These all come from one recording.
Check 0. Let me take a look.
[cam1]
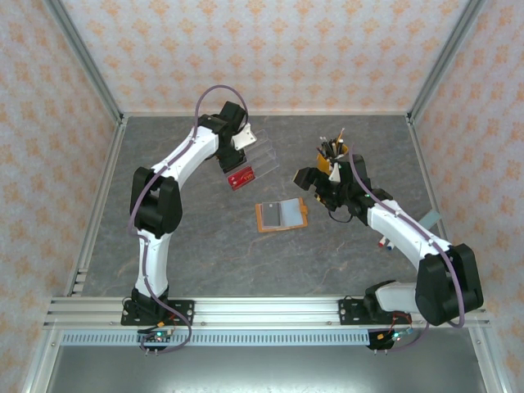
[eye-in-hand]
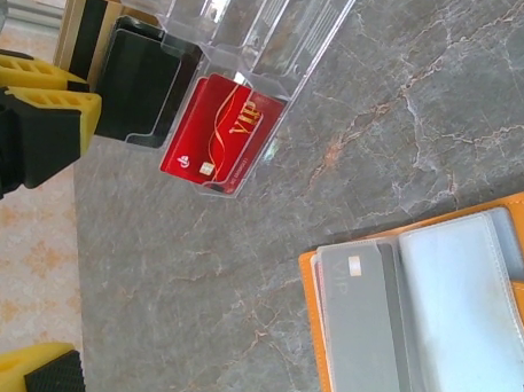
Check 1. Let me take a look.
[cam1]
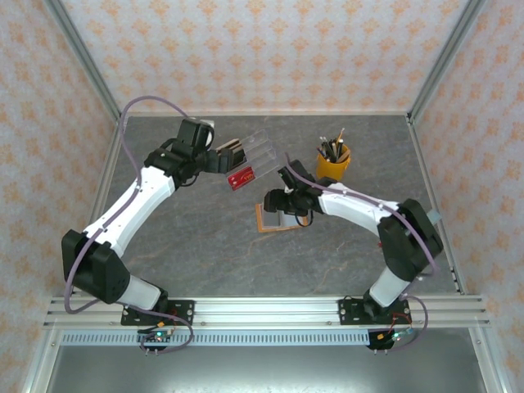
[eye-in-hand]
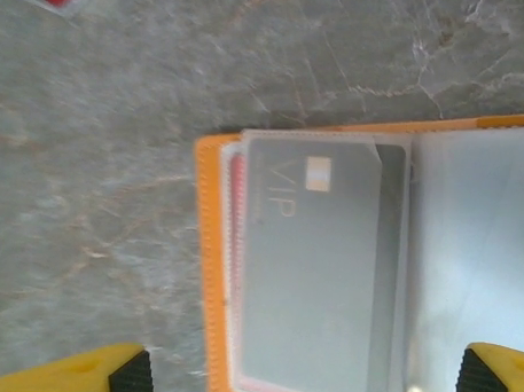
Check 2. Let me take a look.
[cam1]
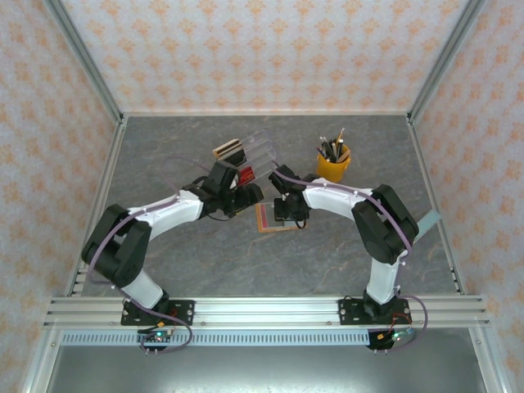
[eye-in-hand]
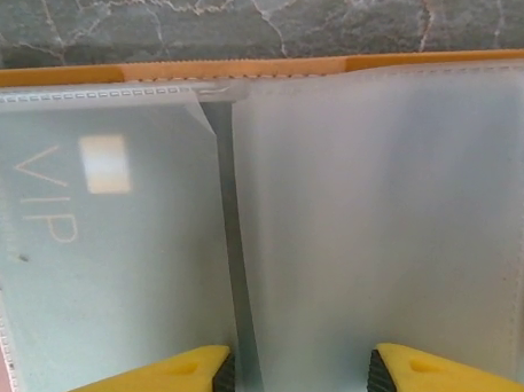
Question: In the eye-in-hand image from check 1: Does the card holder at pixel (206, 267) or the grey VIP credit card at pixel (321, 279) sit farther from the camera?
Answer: The card holder

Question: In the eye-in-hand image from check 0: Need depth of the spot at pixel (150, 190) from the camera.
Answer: Roughly 490 millimeters

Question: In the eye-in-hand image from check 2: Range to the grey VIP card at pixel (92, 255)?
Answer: Roughly 92 millimeters

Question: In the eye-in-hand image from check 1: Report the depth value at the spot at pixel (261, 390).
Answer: Roughly 163 millimeters

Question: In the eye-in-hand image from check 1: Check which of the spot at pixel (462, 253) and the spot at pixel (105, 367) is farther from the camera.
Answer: The spot at pixel (462, 253)

